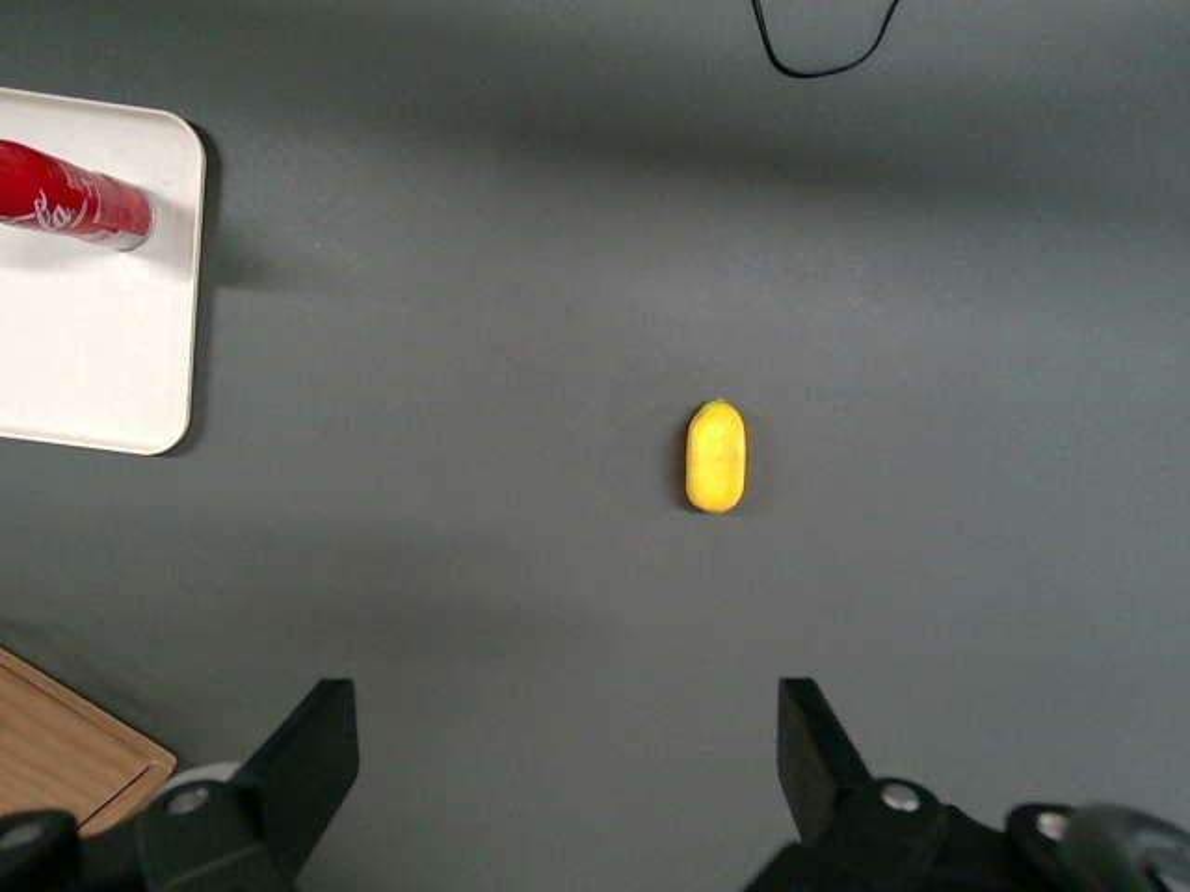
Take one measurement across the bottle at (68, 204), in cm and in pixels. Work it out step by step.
Real size ~ 4.8 cm
Endpoints: (59, 233), (81, 168)
Size in pixels = sqrt((81 - 59)**2 + (233 - 168)**2) = 69 px
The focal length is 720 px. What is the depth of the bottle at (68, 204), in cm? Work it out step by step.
Distance from the camera = focal length * real size / size in pixels = 720 * 4.8 / 69 = 50.1 cm
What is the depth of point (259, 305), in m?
0.564
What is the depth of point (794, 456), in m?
0.584
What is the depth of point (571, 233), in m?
0.561
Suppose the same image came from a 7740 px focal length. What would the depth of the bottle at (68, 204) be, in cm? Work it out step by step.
Distance from the camera = focal length * real size / size in pixels = 7740 * 4.8 / 69 = 538.4 cm
